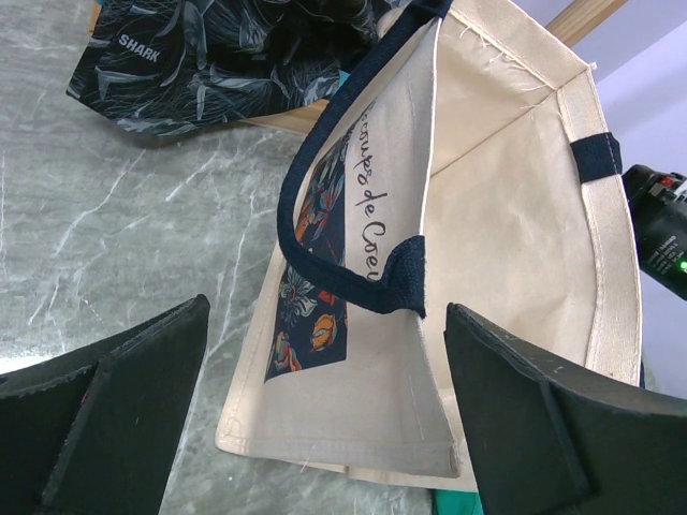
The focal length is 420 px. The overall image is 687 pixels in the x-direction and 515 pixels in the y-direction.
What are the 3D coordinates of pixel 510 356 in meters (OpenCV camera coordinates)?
(0.038, 0.022, 0.093)

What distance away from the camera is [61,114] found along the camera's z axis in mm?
374

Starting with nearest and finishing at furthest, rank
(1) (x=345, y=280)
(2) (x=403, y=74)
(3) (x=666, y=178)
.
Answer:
(1) (x=345, y=280) < (2) (x=403, y=74) < (3) (x=666, y=178)

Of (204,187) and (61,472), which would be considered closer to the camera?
(61,472)

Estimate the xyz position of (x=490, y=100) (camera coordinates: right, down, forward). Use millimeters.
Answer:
(134, -145, 380)

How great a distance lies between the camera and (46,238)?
33.2 centimetres

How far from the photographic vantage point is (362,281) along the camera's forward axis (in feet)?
0.648

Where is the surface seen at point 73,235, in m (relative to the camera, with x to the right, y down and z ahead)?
(-0.221, -0.020, 0.343)

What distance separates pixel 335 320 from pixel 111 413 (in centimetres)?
18.5

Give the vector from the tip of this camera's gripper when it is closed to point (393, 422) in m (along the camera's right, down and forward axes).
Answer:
(0.029, 0.056, 0.042)

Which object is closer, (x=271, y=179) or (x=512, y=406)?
(x=512, y=406)

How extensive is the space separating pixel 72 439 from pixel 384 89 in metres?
0.261

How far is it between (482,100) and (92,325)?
38.3 cm

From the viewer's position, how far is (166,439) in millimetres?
116

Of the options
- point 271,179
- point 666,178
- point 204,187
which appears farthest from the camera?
point 271,179

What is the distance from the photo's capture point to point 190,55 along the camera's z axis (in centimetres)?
35.3

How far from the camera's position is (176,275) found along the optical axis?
37.4 centimetres

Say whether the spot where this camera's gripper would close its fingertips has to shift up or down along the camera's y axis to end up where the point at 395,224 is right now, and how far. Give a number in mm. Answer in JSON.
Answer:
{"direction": "up", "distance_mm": 37}

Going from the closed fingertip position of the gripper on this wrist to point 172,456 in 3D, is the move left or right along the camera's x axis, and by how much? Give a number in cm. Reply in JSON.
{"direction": "left", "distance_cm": 4.3}

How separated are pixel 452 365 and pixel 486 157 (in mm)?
324

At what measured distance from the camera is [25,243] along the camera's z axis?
0.324 metres

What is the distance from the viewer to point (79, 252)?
341 mm

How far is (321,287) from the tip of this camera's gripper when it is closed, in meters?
0.077

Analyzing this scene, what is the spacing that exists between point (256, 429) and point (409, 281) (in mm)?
228

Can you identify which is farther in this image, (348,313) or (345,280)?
(348,313)

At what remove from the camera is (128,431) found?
0.095 meters

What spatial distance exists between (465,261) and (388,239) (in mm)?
201
